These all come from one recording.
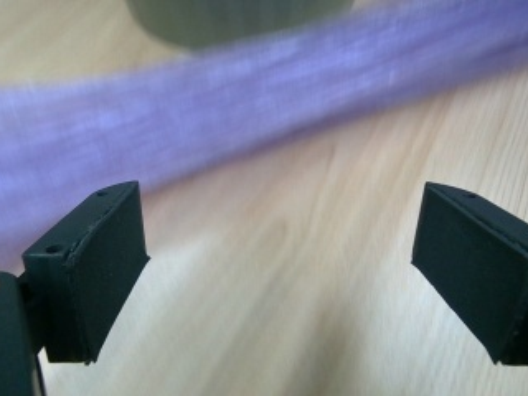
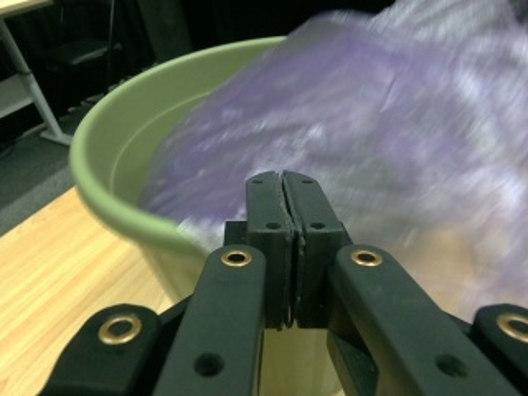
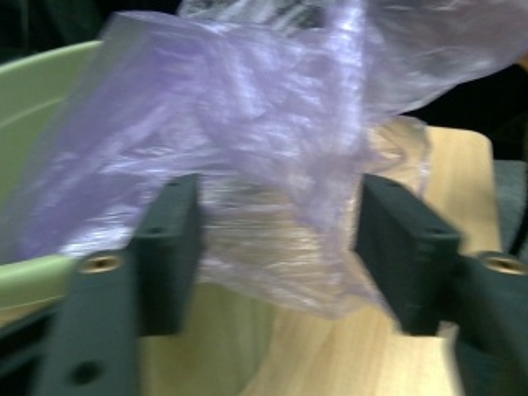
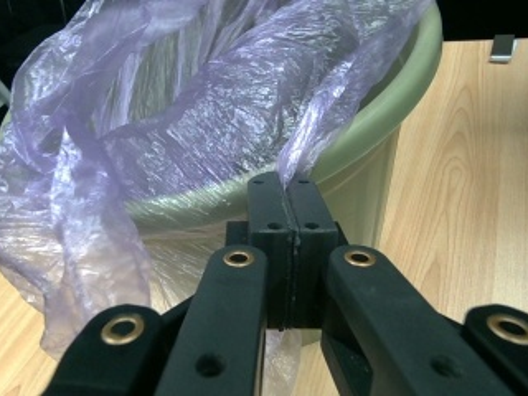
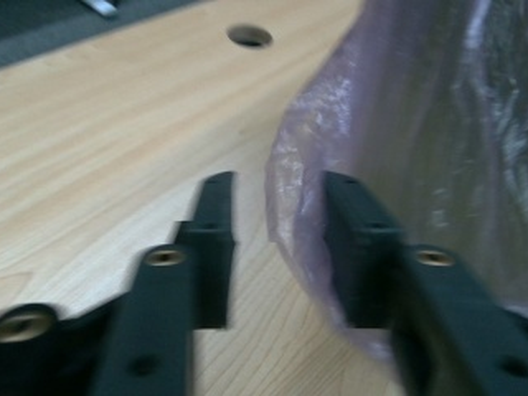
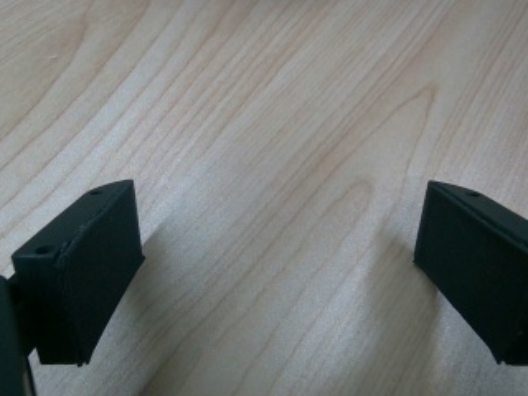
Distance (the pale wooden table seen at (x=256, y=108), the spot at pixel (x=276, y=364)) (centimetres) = 8.1
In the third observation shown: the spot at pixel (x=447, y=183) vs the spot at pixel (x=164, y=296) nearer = spot at pixel (x=164, y=296)
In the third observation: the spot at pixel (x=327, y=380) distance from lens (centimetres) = 25.6
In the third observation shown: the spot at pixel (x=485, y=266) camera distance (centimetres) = 7.1
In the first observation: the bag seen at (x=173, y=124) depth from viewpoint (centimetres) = 18.9
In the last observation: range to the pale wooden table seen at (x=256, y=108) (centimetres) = 12.5
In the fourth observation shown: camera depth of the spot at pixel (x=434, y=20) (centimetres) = 14.9
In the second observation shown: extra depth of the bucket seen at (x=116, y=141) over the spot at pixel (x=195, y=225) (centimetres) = 10.5
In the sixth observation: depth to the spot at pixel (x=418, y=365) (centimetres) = 9.0
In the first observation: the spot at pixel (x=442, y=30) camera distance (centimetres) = 21.6
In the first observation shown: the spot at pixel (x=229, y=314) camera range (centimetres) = 13.9
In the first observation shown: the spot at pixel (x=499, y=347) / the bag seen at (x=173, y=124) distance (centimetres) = 16.6
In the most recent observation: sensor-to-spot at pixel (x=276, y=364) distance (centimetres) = 8.9
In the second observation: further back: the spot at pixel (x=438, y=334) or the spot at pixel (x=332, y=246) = spot at pixel (x=332, y=246)
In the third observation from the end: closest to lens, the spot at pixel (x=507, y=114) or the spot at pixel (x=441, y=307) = spot at pixel (x=441, y=307)
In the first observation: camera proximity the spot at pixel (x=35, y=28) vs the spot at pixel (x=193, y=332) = spot at pixel (x=193, y=332)
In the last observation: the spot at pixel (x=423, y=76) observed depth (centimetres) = 13.4
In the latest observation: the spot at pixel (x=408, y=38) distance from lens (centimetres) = 14.3
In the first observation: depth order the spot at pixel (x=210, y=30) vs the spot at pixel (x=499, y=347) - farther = spot at pixel (x=210, y=30)
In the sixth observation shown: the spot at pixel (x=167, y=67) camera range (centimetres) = 13.2
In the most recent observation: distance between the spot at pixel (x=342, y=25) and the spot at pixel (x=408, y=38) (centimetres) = 2.6
